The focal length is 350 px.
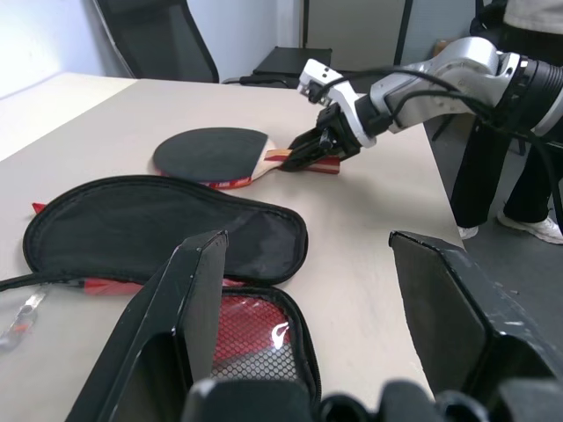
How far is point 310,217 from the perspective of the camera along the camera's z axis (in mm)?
368

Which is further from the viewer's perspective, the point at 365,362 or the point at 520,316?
the point at 365,362

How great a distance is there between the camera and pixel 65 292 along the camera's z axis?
271mm

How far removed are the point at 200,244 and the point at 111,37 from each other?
104.2 cm

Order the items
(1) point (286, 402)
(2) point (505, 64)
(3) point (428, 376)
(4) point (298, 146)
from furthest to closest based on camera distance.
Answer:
1. (4) point (298, 146)
2. (2) point (505, 64)
3. (3) point (428, 376)
4. (1) point (286, 402)

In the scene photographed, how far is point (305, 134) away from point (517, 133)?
0.721 ft

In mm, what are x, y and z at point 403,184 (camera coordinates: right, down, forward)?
(146, -35, 414)

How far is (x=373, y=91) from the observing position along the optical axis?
366 mm

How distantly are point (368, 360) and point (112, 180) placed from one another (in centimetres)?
32.0

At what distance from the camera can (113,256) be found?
0.982ft

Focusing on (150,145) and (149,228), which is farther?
(150,145)

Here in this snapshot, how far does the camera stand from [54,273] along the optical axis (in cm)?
26.7

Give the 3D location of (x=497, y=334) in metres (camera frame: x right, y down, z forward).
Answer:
(0.038, 0.022, 0.061)

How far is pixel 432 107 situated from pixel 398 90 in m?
0.037

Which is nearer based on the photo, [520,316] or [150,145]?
[520,316]

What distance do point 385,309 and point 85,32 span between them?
3.234ft

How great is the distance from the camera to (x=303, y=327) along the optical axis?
24.2 centimetres

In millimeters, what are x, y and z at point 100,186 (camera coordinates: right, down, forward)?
(-196, -29, 375)

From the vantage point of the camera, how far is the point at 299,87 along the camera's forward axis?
41.3 centimetres

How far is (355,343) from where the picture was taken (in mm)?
247

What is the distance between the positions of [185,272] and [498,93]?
33.0 cm

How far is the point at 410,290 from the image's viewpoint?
3.60 inches

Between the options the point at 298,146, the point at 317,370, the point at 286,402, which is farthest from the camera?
the point at 298,146
